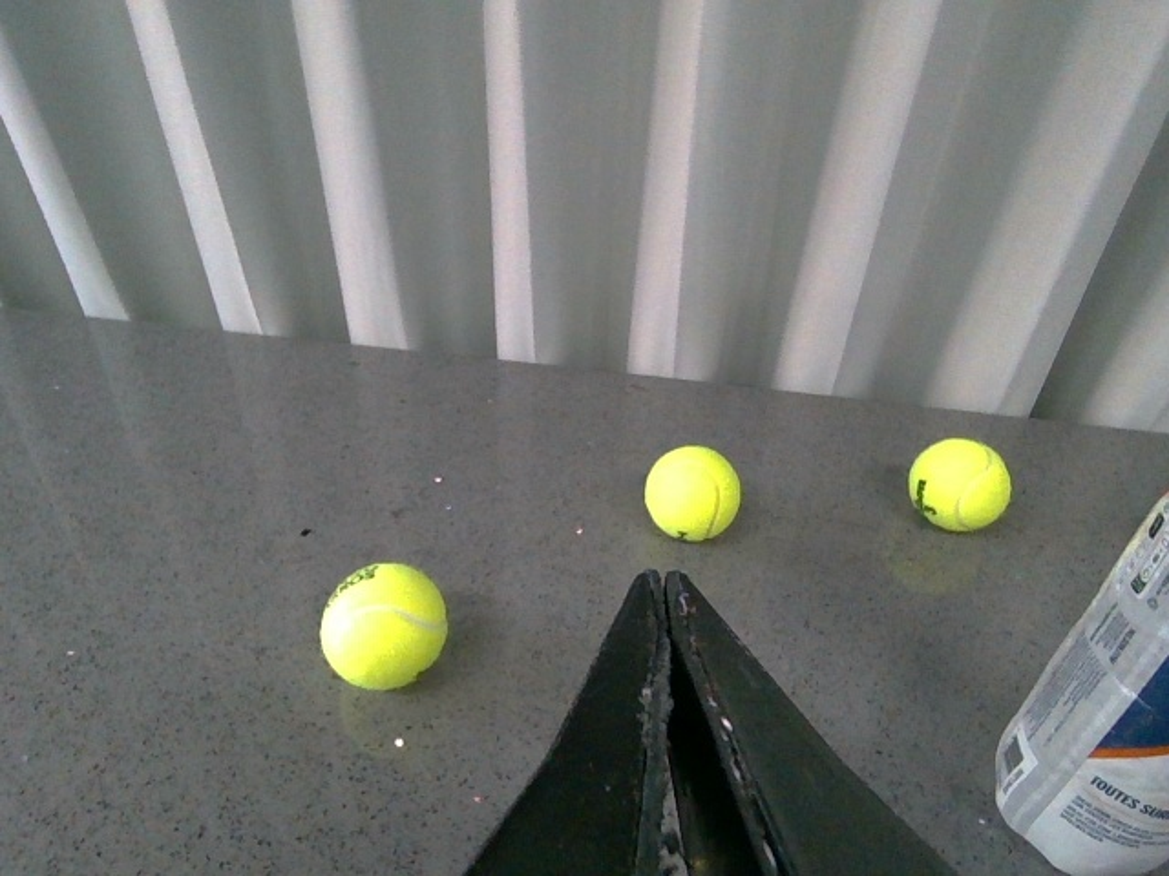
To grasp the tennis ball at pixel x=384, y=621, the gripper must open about 65 mm.
